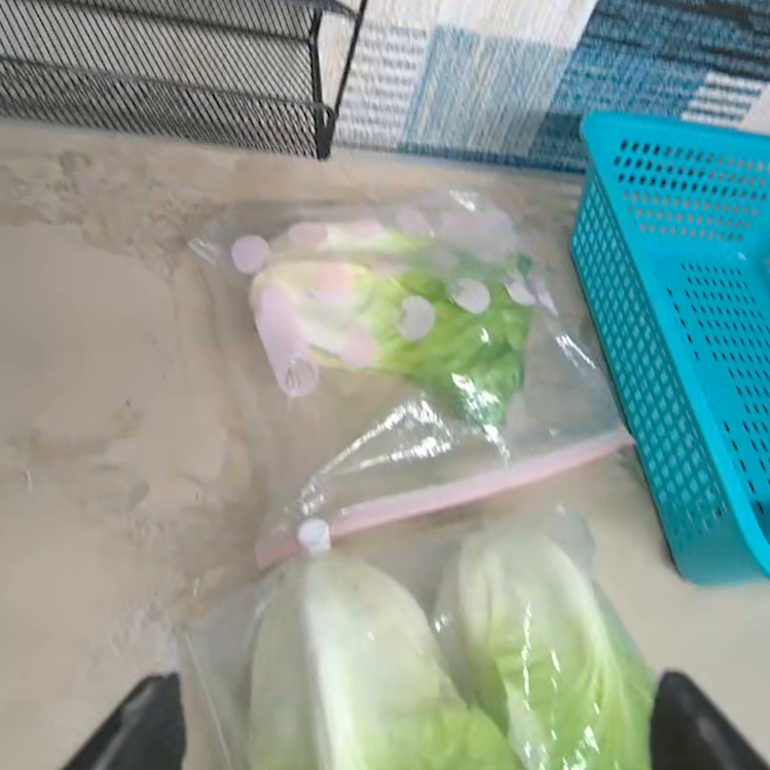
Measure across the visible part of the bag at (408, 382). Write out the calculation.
Actual size ≈ 18.6 cm
Edges: (354, 205), (447, 506)
Size in the image = √((447 − 354)² + (506 − 205)²) = 315 px
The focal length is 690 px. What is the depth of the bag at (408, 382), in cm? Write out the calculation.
Depth = focal length × actual size ÷ size in the image = 690 × 18.6 ÷ 315 = 40.7 cm
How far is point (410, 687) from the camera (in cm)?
28.0
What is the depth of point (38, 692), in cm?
31.3
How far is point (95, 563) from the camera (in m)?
0.349
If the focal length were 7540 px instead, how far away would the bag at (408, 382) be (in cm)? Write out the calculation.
Depth = focal length × actual size ÷ size in the image = 7540 × 18.6 ÷ 315 = 445.2 cm
